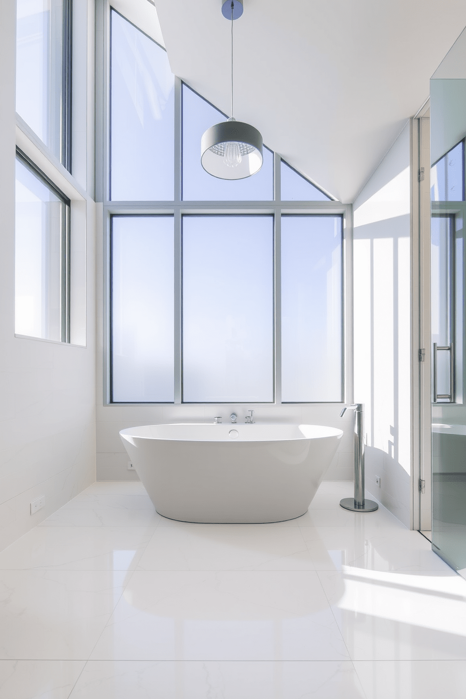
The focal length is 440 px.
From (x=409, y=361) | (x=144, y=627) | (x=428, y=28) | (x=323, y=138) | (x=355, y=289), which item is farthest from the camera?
(x=355, y=289)

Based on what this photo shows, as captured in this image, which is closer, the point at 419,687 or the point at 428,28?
the point at 419,687

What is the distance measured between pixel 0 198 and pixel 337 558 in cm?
263

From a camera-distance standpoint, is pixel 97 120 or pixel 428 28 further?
pixel 97 120

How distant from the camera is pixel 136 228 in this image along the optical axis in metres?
4.09

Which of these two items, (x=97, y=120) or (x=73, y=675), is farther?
(x=97, y=120)

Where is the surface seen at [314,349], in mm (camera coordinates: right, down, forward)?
(756, 2, 4086)

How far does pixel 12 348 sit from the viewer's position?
251cm

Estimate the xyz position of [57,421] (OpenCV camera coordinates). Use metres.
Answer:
(-1.24, 0.51, 3.12)

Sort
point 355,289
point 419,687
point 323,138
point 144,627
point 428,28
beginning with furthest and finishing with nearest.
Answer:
point 355,289 → point 323,138 → point 428,28 → point 144,627 → point 419,687

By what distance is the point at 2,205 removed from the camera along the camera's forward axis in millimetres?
2417

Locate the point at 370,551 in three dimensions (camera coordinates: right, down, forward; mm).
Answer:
(743, 1094, 2385)

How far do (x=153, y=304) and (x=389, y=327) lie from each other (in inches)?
82.1

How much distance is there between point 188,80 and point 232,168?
6.59ft

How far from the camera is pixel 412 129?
8.96 ft

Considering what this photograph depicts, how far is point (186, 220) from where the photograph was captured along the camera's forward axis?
4.10m

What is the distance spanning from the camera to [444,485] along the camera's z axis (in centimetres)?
222

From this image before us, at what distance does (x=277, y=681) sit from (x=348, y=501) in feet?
6.59

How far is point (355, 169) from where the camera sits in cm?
346

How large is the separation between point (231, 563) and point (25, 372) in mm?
1619

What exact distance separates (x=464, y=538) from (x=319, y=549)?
2.39ft

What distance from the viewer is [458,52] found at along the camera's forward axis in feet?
6.76

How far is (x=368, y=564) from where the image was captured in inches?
87.5
